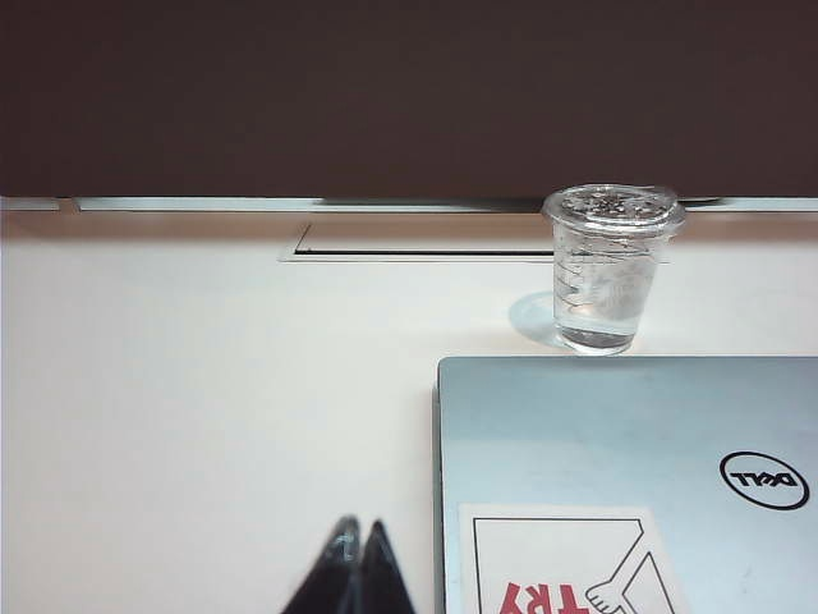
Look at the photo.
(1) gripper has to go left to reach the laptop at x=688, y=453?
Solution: No.
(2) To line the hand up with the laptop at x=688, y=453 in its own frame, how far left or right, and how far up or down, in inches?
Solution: Move 6.0 inches right and 5.6 inches down.
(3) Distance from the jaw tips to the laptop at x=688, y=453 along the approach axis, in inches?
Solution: 6.9 inches from the fingertips.
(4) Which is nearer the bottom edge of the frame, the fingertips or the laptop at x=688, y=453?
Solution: The fingertips are closer to the bottom edge than the laptop at x=688, y=453.
